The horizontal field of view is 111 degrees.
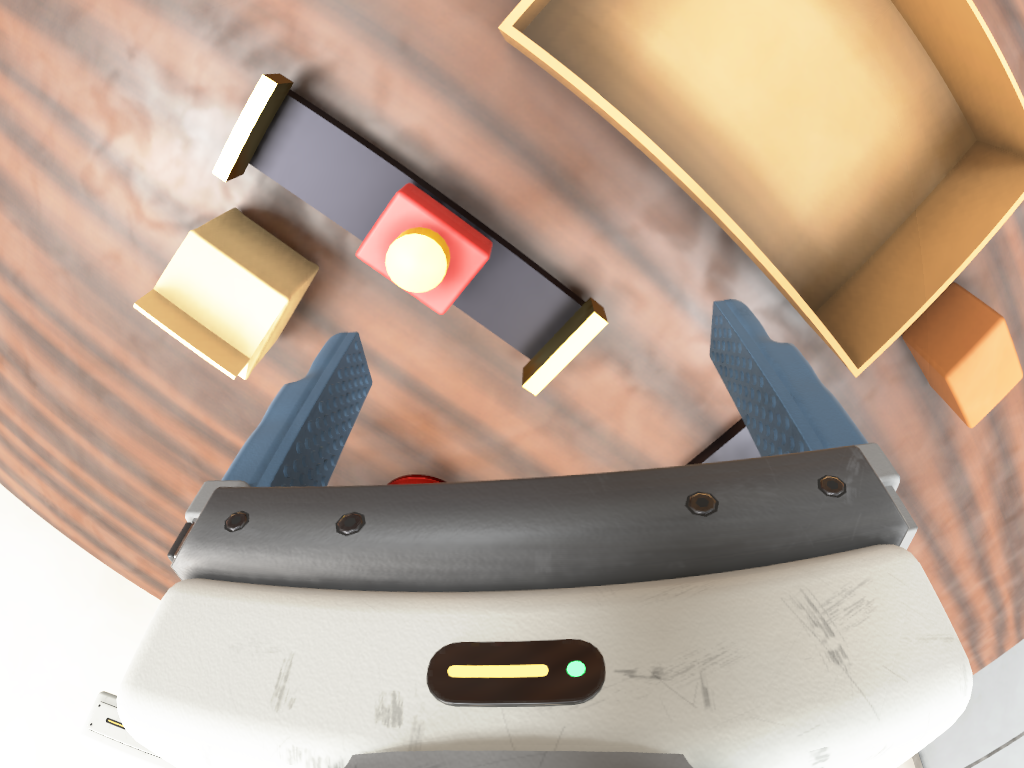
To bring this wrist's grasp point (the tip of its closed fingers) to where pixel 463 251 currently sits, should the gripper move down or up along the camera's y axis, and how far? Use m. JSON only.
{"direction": "up", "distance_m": 0.039}

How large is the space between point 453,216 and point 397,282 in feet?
0.121

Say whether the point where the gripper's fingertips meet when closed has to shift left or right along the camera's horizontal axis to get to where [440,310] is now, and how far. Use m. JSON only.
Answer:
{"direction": "left", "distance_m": 0.037}

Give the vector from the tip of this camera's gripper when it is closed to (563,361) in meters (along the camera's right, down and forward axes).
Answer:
(0.015, 0.003, 0.069)

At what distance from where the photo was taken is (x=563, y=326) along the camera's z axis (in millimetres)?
239

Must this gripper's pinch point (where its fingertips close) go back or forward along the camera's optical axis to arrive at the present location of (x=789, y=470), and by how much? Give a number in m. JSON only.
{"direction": "back", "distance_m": 0.092}

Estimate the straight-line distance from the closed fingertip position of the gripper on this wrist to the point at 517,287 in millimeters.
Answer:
74

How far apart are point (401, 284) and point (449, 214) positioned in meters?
0.036

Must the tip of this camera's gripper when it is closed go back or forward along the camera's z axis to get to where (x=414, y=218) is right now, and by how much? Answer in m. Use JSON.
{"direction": "forward", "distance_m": 0.032}

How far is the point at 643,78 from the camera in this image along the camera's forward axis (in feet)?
0.607

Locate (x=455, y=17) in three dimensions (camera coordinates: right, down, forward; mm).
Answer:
(-23, -147, 177)

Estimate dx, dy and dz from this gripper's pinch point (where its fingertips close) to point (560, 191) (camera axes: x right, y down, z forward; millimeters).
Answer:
(13, -70, 54)

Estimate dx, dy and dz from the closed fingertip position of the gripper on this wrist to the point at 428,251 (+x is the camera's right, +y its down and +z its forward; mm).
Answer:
(-38, -36, 28)

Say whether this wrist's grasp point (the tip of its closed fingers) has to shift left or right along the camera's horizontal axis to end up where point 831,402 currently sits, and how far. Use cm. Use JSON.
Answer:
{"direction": "right", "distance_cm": 6.3}

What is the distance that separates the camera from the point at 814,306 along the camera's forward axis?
0.235m

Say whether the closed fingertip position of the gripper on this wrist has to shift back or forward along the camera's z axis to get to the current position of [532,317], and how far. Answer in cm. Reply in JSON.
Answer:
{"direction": "forward", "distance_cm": 7.6}

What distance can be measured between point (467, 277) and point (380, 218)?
0.042m

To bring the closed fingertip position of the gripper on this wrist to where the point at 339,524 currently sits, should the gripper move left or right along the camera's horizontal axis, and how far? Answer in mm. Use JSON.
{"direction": "left", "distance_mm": 33}

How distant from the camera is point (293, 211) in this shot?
0.733ft

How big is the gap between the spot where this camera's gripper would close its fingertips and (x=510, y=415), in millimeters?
122
